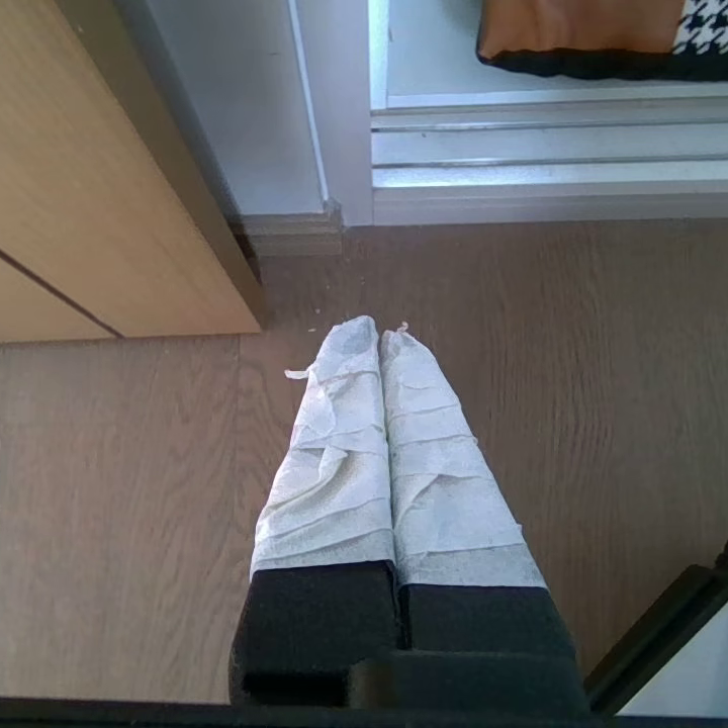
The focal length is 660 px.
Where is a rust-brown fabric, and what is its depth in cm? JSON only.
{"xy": [638, 31], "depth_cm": 58.5}
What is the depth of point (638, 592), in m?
0.629
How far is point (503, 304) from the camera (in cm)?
70.3
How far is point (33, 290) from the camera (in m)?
0.567
